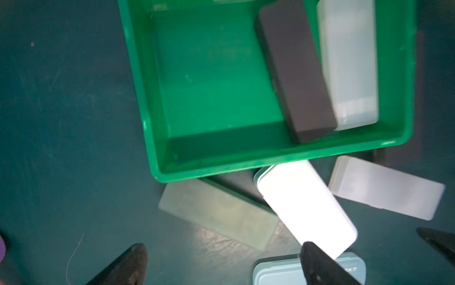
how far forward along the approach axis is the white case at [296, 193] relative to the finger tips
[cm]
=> about 14.0 cm
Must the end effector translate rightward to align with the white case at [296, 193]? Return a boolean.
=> true
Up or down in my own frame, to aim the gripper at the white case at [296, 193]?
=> down
